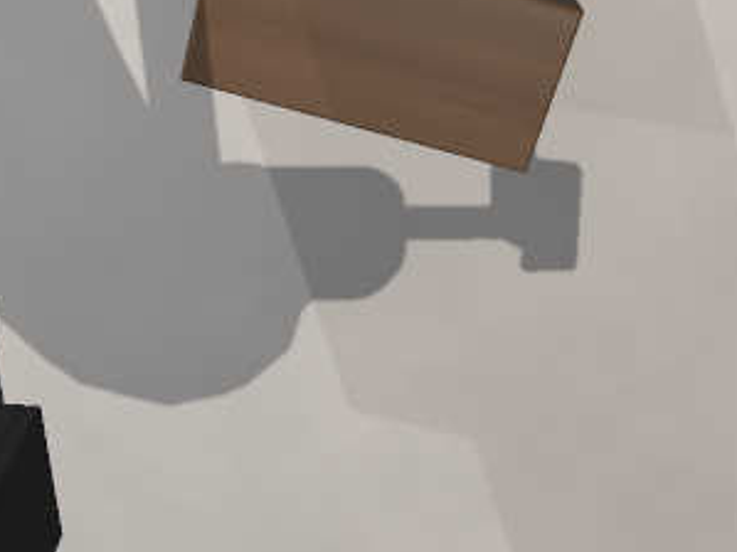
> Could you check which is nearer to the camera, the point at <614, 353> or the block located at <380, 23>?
The block located at <380, 23>, by the look of it.
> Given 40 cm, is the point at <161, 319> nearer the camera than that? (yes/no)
yes
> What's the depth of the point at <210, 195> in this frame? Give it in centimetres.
It's about 30.6 cm away.
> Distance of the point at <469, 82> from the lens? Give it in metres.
Close to 0.233 m.
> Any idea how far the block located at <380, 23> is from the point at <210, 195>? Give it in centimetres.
My estimate is 9.6 cm.
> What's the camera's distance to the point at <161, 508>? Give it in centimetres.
Approximately 35.4 cm.
